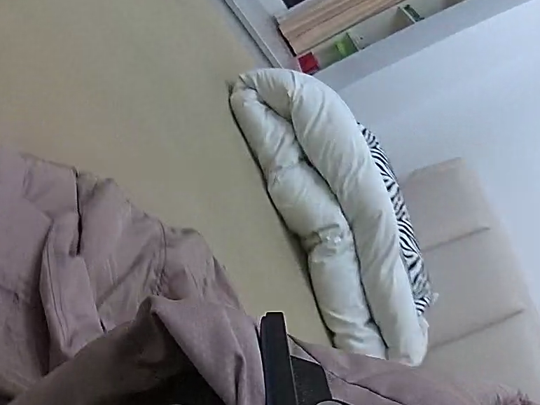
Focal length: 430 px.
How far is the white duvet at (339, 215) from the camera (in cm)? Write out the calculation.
Real size ≈ 27.4 cm
Opposite edges: (296, 234), (388, 194)
Apparent size = √((388 − 296)² + (234 − 194)²) = 100 px
Distance from the camera = focal length × real size ÷ apparent size = 430 × 27.4 ÷ 100 = 117.8 cm
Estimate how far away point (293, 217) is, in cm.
114.2
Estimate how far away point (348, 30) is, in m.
2.96
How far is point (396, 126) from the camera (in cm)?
270.9
